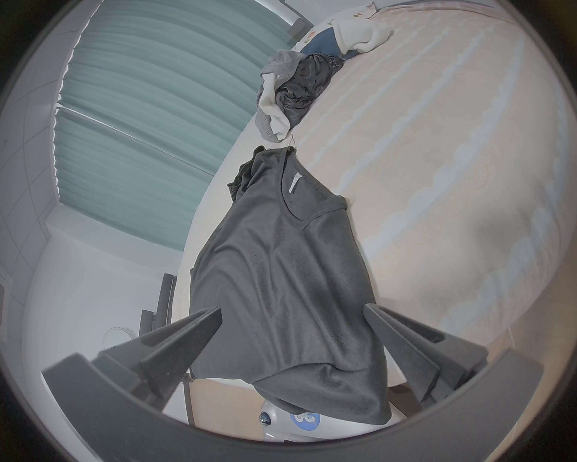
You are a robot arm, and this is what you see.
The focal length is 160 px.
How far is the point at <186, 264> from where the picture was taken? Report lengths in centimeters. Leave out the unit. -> 84.8
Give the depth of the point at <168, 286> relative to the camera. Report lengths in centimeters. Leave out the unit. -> 200.7
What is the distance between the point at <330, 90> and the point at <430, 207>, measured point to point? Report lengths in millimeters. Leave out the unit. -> 342
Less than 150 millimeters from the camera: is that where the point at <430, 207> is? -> yes
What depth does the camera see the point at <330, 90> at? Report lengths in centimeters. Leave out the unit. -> 26.5
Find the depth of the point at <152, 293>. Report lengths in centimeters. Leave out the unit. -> 187.1
